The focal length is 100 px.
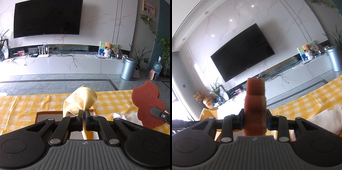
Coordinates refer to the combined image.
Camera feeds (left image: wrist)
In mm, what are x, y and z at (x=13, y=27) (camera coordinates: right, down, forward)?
(-1233, -1017, 1189)

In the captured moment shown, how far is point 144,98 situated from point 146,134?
0.584ft

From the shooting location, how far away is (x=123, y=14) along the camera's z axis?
5.011ft

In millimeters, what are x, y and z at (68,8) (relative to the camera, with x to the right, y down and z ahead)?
(-265, -1229, 1260)

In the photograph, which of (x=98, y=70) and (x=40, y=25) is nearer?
(x=40, y=25)

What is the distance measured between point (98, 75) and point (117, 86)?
1.393ft

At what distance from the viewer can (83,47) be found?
1.810 metres

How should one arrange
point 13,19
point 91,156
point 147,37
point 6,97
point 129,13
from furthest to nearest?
point 147,37
point 129,13
point 13,19
point 6,97
point 91,156

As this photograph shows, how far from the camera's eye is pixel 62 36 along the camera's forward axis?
5.246 feet

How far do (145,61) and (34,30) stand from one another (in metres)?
2.580

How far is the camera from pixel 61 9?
4.090ft

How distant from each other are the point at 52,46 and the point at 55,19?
0.526m

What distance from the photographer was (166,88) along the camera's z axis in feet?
5.698

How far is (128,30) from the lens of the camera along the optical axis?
1.729 meters

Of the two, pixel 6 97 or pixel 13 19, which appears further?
pixel 13 19

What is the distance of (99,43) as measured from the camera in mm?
1805

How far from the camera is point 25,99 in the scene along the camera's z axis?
0.496 m
